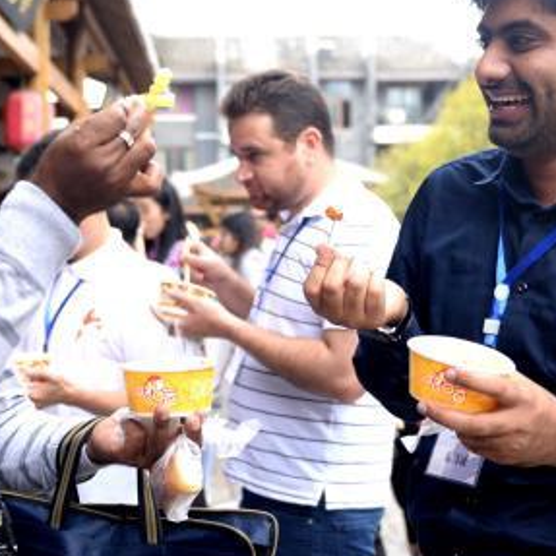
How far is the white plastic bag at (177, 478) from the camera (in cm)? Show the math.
Edges: (179, 435), (179, 521)
Actual size ≈ 16.2 cm
Apparent size = 521 - 435 = 86 px
Focal length ≈ 1000 px
Depth = focal length × actual size / apparent size = 1000 × 16.2 / 86 = 188.4 cm
